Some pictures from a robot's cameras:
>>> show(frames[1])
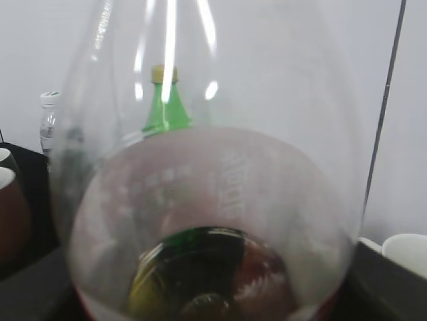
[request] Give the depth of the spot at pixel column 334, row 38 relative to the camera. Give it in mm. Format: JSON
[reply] {"estimate_mm": 421}
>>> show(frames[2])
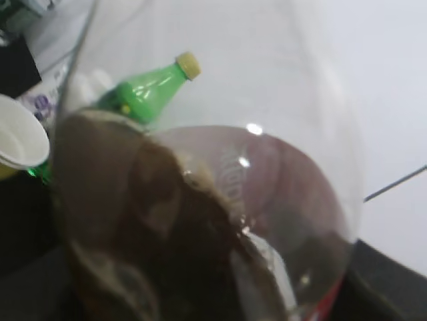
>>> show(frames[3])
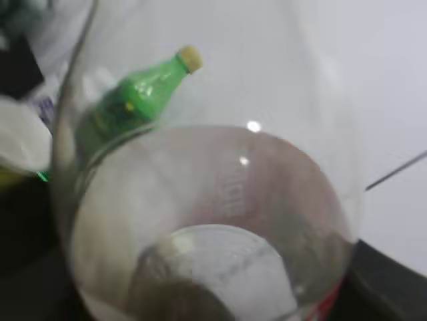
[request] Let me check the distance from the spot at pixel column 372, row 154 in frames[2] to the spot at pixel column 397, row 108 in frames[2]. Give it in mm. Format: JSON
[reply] {"estimate_mm": 57}
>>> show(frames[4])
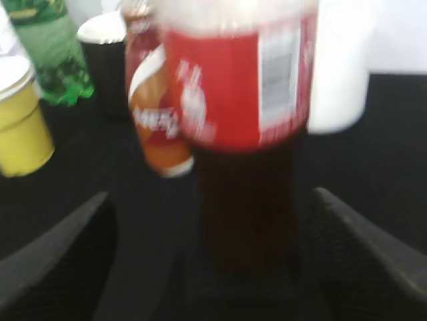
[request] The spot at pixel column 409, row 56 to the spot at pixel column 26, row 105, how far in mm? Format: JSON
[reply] {"estimate_mm": 395}
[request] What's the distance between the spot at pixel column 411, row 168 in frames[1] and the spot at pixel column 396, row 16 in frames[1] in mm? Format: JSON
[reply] {"estimate_mm": 205}
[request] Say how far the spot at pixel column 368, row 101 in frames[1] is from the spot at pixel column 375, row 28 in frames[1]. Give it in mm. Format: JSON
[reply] {"estimate_mm": 93}
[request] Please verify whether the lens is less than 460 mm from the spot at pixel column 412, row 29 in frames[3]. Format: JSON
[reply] {"estimate": true}
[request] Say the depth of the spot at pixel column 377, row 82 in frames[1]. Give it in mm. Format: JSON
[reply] {"estimate_mm": 428}
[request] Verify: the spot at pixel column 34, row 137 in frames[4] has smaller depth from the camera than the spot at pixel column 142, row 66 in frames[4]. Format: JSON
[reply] {"estimate": false}
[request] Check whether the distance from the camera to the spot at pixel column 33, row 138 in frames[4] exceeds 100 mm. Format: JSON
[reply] {"estimate": true}
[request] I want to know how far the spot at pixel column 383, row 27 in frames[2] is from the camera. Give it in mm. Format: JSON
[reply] {"estimate_mm": 376}
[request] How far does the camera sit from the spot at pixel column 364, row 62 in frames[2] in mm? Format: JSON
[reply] {"estimate_mm": 380}
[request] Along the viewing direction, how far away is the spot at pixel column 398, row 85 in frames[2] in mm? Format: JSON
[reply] {"estimate_mm": 368}
